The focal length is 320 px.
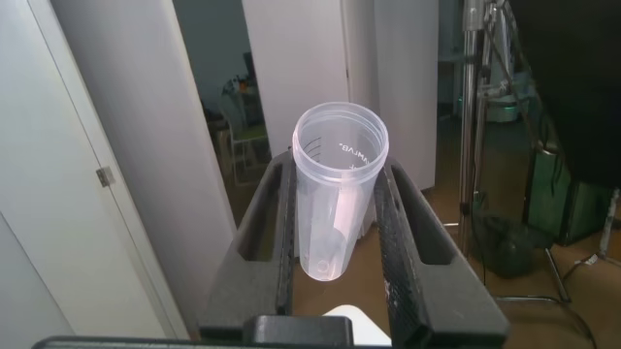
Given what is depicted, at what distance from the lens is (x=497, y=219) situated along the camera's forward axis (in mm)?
1429

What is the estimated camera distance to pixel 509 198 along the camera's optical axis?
1954 millimetres

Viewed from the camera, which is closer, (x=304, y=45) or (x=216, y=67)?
(x=304, y=45)

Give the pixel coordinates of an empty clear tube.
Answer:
(339, 184)

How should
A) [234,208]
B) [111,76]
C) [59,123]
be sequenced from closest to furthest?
[59,123] < [111,76] < [234,208]

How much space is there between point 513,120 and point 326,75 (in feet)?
8.867

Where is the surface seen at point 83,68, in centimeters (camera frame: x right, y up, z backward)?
(-59.5, 29.0, -82.6)

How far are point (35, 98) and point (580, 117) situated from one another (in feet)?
4.997

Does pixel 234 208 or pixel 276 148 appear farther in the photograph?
pixel 234 208

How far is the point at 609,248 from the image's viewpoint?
1.462m

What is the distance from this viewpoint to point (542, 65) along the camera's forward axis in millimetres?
1006

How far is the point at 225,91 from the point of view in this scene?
10.267ft

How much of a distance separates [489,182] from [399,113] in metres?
0.878

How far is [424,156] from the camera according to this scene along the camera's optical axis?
79.35 inches

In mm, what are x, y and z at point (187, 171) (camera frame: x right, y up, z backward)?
(-366, 20, -955)

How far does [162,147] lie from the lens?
3.029ft

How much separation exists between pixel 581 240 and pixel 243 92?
2.836 m

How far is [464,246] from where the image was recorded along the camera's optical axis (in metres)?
1.016
